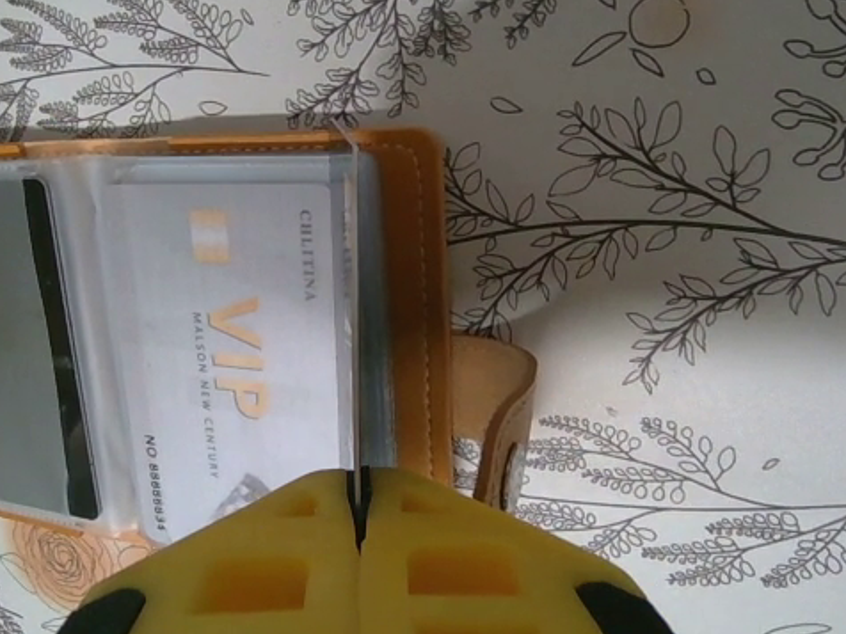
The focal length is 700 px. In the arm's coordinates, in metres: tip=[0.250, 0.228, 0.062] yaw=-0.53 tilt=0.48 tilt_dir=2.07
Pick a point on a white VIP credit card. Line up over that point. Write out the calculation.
White VIP credit card: at (230, 331)
Spot straight below the gripper: (448, 384)
Offset right in the picture ≈ -0.044 m
Offset up in the picture ≈ 0.006 m
Picture right, in the arm's axes = (cos(yaw), sin(yaw)) = (cos(-0.53), sin(-0.53)) = (0.863, -0.506)
Picture up, in the arm's axes = (-sin(yaw), cos(yaw)) = (0.506, 0.863)
Move = offset right × picture right + offset up × picture up = -0.044 × (0.863, -0.506) + 0.006 × (0.506, 0.863) = (-0.035, 0.027) m
Target = tip + move = (0.250, 0.228) + (-0.035, 0.027) = (0.215, 0.255) m
Length of the move = √((-0.035)² + 0.027²) = 0.044 m
Already lined up (within 0.02 m)? 0.044 ≥ 0.02, so no
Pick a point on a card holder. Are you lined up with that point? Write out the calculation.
Card holder: at (416, 277)
Spot straight below the gripper: (448, 384)
Offset right in the picture ≈ -0.005 m
Offset up in the picture ≈ 0.020 m
Picture right, in the arm's axes = (cos(yaw), sin(yaw)) = (cos(-0.53), sin(-0.53)) = (0.863, -0.506)
Picture up, in the arm's axes = (-sin(yaw), cos(yaw)) = (0.506, 0.863)
Move = offset right × picture right + offset up × picture up = -0.005 × (0.863, -0.506) + 0.020 × (0.506, 0.863) = (0.006, 0.020) m
Target = tip + move = (0.250, 0.228) + (0.006, 0.020) = (0.256, 0.248) m
Length of the move = √(0.006² + 0.020²) = 0.021 m
Lined up (within 0.02 m)? 0.021 ≥ 0.02, so no
